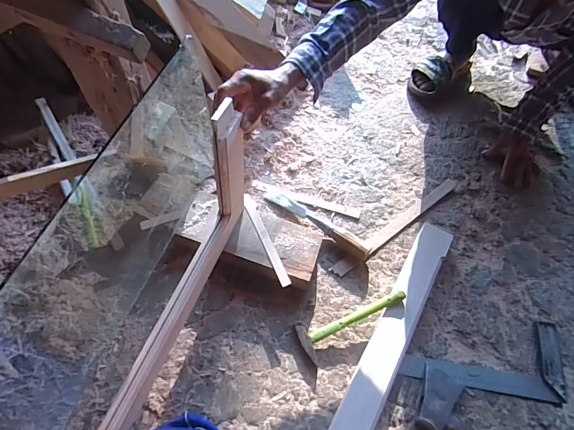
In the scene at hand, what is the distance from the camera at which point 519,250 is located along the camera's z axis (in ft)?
2.88

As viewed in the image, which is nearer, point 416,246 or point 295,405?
point 295,405

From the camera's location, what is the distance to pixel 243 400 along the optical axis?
69.0 cm

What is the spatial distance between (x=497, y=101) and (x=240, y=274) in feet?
3.06

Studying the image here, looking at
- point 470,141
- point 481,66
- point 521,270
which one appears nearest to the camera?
point 521,270

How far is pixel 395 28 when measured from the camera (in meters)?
1.27

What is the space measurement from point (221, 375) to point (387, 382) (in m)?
0.32

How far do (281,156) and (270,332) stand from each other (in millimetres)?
446

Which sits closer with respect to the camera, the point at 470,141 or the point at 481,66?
the point at 470,141

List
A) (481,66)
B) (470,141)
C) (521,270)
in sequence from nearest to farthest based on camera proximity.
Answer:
(521,270) < (470,141) < (481,66)

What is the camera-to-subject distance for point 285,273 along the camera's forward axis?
756 mm

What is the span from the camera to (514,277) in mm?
848

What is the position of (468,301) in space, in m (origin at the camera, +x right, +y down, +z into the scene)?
(0.401, 0.192, 0.814)

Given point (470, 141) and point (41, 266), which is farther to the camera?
point (470, 141)

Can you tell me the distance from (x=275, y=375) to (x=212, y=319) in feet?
0.56

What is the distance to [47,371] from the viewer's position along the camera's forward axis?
67.2 cm

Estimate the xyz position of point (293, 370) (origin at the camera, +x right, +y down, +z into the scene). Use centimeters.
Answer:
(1.3, 30.8, 72.3)

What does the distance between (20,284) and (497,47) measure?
1519 millimetres

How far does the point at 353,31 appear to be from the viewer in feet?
2.26

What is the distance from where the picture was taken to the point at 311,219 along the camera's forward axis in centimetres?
87.4

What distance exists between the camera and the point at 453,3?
839 mm

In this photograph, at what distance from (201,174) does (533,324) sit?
2.606 feet

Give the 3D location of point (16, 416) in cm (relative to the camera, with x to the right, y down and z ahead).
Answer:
(-46.9, 35.0, 63.3)
